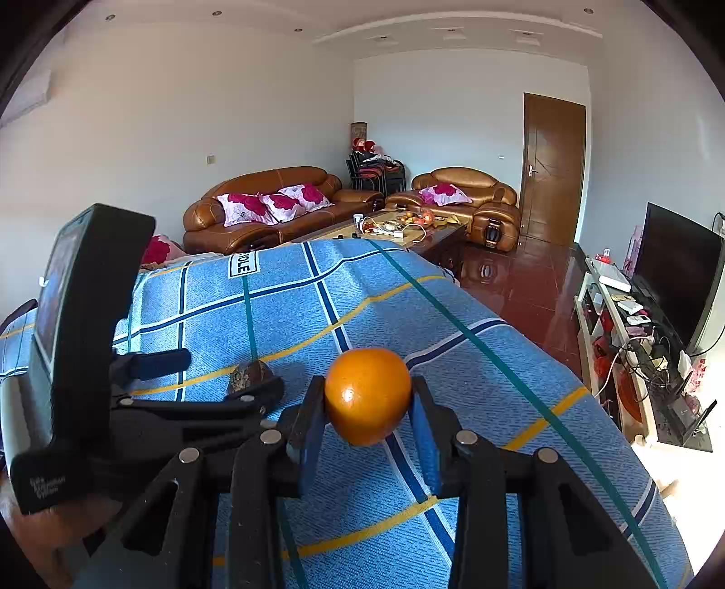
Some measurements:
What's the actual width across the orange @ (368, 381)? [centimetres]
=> I'd say 3.2 centimetres.
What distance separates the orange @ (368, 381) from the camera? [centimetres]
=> 9.9 centimetres or so.
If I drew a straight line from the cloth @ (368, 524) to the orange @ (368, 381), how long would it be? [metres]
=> Around 0.085 metres, point to point.
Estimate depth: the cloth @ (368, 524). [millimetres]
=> Its depth is about 112 millimetres.
